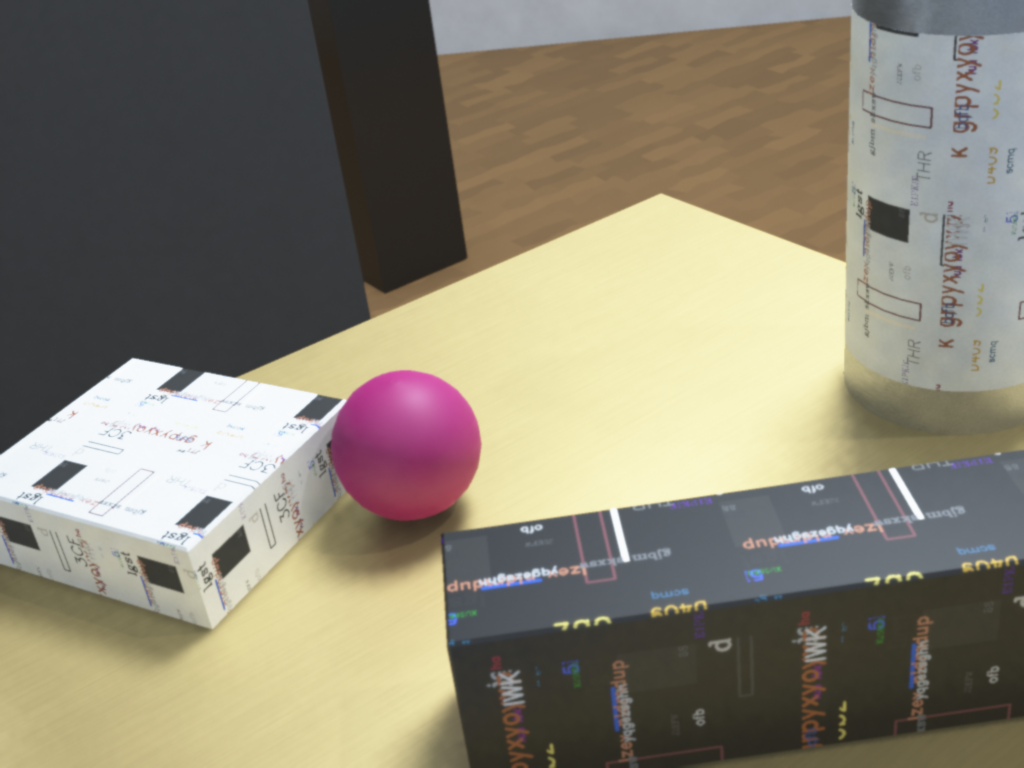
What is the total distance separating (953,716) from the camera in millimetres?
279

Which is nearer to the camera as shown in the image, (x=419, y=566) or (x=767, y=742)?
(x=767, y=742)

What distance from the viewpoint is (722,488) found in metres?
0.365

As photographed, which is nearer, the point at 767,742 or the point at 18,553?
the point at 767,742

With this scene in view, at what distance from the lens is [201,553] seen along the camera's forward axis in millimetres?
329

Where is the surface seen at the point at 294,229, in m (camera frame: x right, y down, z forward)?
(-0.140, -0.100, 0.822)

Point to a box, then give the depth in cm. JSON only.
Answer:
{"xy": [169, 488], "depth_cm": 34.8}

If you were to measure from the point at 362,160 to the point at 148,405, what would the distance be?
1.520 m

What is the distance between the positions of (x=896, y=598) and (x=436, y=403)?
0.455 ft

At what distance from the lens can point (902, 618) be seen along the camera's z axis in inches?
10.35

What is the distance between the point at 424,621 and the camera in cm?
33.1

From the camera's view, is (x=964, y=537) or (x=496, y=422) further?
(x=496, y=422)

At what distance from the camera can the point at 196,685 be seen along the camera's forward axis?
321 mm

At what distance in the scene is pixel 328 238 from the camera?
2.755 ft

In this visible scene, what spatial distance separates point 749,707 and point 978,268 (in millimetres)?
145

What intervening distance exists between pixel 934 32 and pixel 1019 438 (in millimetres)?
123

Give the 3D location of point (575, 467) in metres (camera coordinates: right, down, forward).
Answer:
(0.019, 0.025, 0.382)

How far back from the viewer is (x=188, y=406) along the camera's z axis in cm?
38.4
